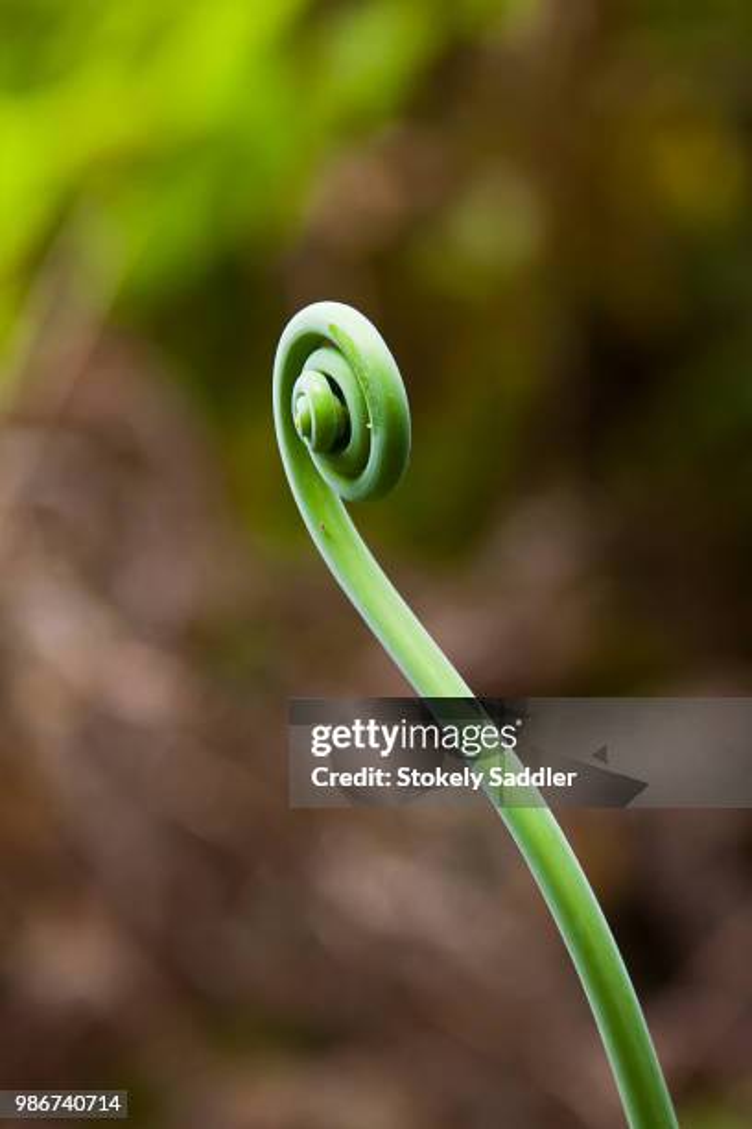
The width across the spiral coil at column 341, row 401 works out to 1.6cm.
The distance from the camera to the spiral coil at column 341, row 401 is 32.0cm.
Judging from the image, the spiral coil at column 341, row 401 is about 2.5cm long.
